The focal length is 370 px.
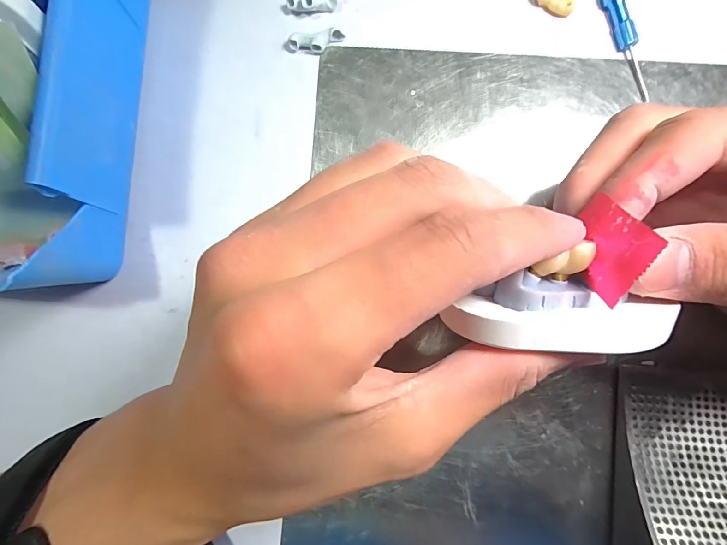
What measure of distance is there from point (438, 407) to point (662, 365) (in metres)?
0.134

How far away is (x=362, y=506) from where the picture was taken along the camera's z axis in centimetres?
17.1

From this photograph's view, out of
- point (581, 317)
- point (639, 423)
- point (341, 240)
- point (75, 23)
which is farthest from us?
point (639, 423)

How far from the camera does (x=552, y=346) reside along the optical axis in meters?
0.100

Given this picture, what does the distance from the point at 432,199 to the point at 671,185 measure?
76 mm

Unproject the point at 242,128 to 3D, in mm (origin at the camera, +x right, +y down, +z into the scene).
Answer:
(-61, -72, 185)

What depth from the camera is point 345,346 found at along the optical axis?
0.069 metres

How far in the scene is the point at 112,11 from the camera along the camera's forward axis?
0.154 meters

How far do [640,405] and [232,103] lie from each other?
23.8cm

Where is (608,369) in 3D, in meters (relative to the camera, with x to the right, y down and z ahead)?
(0.114, 0.045, 0.171)

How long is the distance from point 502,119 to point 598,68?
0.054 meters

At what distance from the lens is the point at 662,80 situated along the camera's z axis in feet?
0.588

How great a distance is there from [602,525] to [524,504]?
3.5cm

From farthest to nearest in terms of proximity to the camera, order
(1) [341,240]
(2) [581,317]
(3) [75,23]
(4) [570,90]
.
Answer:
(4) [570,90] → (3) [75,23] → (2) [581,317] → (1) [341,240]

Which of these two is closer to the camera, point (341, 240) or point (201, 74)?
point (341, 240)

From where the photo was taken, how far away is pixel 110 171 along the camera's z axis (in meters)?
0.161

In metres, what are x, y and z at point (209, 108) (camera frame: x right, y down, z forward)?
(-0.077, -0.082, 0.185)

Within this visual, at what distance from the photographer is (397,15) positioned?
0.626 feet

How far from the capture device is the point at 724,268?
0.099 meters

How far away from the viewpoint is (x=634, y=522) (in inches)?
5.83

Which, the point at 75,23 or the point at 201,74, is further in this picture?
the point at 201,74

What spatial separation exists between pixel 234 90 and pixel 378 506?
0.212 meters
